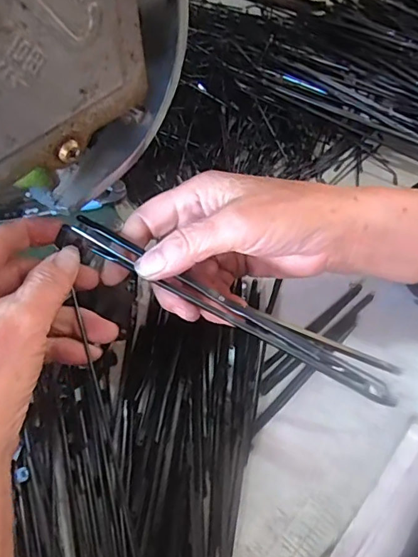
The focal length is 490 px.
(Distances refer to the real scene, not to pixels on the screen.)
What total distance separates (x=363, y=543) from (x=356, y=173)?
25.8 cm

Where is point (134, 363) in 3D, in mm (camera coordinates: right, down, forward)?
(-45, 52, 299)

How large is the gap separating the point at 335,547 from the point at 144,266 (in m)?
0.170

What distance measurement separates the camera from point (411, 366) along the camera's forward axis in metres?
0.301

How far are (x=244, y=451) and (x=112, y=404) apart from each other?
80mm

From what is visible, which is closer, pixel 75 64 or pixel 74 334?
pixel 75 64

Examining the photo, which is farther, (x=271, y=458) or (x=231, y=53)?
(x=231, y=53)

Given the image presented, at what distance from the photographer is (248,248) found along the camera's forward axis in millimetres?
244

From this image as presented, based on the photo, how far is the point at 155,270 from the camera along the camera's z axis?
0.248 m

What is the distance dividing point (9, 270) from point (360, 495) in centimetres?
21.6

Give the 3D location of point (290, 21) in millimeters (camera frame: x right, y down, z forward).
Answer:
(78, -245, 462)

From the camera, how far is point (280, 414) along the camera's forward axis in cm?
28.3

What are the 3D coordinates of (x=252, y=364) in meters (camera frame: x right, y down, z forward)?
(0.026, 0.052, 0.295)

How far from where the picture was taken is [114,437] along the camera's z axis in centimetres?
27.2

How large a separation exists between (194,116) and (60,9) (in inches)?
9.46

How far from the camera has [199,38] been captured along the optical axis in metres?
0.442

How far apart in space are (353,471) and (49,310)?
0.181 m

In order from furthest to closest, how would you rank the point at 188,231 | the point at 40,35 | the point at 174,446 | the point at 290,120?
the point at 290,120 → the point at 174,446 → the point at 188,231 → the point at 40,35

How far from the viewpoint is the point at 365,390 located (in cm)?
23.5

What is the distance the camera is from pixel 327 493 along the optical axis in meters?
0.262

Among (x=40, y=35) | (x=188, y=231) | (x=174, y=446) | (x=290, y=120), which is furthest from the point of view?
(x=290, y=120)

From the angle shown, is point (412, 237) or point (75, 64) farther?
point (412, 237)

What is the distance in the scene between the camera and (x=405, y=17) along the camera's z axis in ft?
1.514
